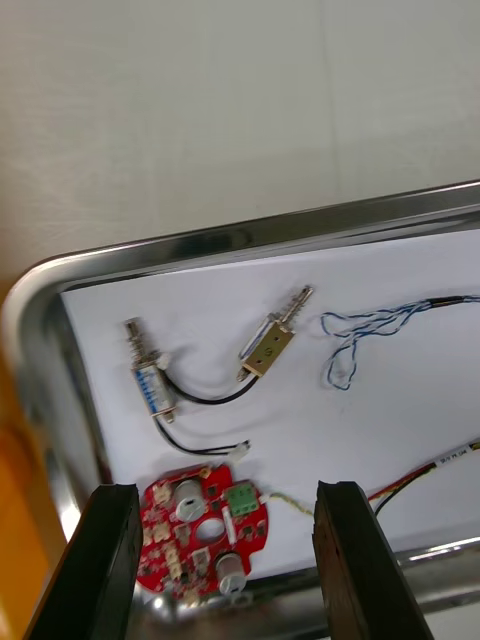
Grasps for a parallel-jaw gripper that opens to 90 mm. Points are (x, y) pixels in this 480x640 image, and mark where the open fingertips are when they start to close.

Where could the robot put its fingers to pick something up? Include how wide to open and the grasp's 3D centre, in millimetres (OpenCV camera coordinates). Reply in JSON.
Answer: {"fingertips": [[119, 381], [185, 359]], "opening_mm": 37, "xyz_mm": [-42, 32, 213]}

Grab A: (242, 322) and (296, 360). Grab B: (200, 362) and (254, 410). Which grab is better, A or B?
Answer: A

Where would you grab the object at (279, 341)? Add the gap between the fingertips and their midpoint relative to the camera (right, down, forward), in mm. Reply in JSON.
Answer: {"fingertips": [[248, 317], [298, 354]], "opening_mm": 36, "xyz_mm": [24, 14, 218]}

